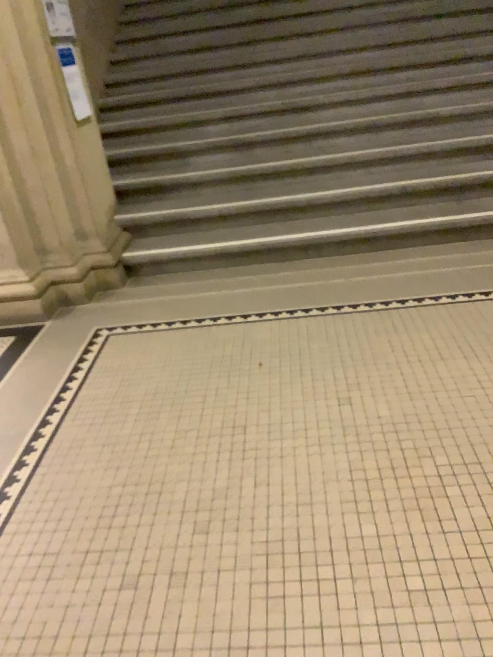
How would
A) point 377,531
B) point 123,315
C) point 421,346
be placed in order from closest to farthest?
point 377,531 → point 421,346 → point 123,315

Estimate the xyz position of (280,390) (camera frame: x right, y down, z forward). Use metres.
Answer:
(0.14, 0.28, 2.24)

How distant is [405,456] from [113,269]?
2276 mm

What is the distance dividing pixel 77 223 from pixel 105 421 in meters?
1.54

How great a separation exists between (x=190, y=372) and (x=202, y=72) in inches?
125

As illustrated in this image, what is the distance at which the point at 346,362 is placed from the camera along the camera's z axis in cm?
235

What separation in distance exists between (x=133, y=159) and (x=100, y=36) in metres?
1.33

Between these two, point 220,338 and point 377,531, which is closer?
point 377,531

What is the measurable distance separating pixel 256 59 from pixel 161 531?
13.5 ft

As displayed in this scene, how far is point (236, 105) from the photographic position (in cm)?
439

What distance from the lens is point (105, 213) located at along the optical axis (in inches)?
137

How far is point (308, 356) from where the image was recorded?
7.96 feet

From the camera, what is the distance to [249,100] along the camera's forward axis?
4414mm

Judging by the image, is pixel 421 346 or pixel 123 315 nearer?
pixel 421 346

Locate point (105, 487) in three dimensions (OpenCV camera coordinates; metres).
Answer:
(-0.47, 0.56, 1.85)

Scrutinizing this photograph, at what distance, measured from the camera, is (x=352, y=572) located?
144 cm

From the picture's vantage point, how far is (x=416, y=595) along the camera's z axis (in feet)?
4.48

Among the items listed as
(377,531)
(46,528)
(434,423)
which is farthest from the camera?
(434,423)

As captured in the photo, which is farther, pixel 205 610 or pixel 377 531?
pixel 377 531

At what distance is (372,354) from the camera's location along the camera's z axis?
2.37 m

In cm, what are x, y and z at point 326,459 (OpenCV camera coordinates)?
(27, 46, 184)

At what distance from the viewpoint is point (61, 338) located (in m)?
2.90

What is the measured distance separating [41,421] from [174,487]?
0.75 m
